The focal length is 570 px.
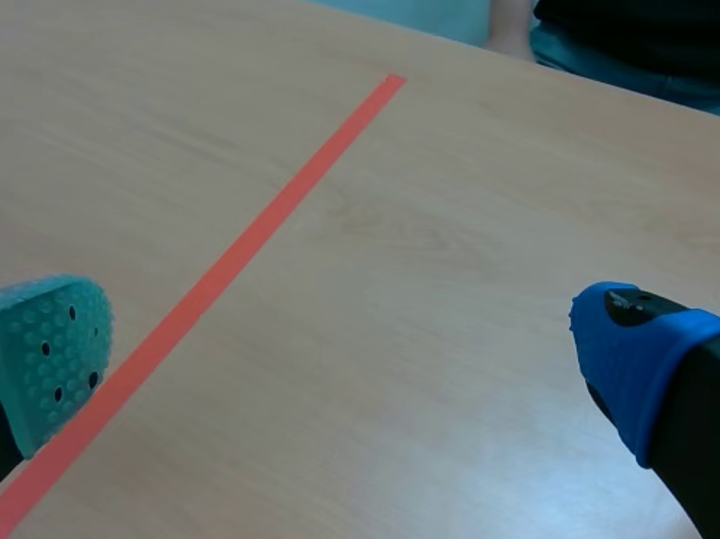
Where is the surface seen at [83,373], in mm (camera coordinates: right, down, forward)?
(-51, 19, 107)

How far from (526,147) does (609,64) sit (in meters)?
0.403

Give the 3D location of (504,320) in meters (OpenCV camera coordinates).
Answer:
(0.098, 0.035, 0.377)

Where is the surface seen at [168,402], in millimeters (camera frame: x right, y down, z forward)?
(-112, 78, 338)

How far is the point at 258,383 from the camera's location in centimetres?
34.6

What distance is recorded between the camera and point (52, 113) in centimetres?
52.0

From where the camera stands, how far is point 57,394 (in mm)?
102

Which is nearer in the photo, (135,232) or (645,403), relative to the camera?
(645,403)

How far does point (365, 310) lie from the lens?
381mm

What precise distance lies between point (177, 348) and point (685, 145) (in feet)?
1.527

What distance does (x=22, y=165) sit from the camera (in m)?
0.474

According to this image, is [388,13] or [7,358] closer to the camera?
[7,358]

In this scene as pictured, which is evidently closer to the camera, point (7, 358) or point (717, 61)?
point (7, 358)

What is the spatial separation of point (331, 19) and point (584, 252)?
0.396 metres

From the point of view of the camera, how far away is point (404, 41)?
0.608m

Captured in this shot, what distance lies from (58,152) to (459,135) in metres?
0.340

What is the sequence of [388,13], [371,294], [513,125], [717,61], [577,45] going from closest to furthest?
1. [371,294]
2. [513,125]
3. [717,61]
4. [577,45]
5. [388,13]

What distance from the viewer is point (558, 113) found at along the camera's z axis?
1.734 feet

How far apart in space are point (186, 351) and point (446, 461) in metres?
0.174

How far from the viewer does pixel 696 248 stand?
1.380ft

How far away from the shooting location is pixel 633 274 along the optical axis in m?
0.404

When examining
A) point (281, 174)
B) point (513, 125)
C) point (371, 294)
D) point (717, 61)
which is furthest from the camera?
point (717, 61)

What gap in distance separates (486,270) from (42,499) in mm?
302
